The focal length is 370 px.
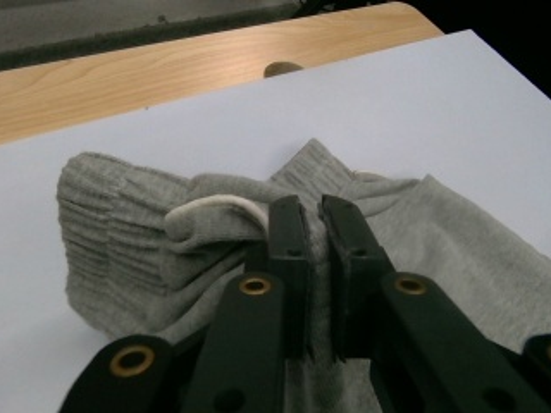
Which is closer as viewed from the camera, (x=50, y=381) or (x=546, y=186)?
(x=50, y=381)

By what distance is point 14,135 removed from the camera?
26.7 centimetres

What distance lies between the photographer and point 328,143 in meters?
0.303

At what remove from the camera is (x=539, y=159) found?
0.350 meters

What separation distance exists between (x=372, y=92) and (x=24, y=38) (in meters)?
1.220

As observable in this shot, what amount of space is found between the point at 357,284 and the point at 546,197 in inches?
12.98

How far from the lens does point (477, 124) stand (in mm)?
358

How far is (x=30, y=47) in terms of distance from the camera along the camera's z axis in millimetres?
1102

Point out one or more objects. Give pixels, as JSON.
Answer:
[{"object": "garment", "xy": [121, 233]}]

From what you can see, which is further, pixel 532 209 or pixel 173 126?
pixel 532 209

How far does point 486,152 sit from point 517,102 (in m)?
0.105

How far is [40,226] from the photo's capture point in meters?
0.217

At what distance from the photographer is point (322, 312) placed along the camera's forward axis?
8.7cm

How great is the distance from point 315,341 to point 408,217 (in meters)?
0.182

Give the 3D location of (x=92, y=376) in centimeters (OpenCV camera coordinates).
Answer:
(-2.7, 2.5, 5.4)

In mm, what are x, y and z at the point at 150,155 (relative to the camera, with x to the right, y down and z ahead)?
(-88, -36, 260)

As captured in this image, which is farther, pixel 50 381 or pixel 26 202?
pixel 26 202

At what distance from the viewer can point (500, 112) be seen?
1.236 feet
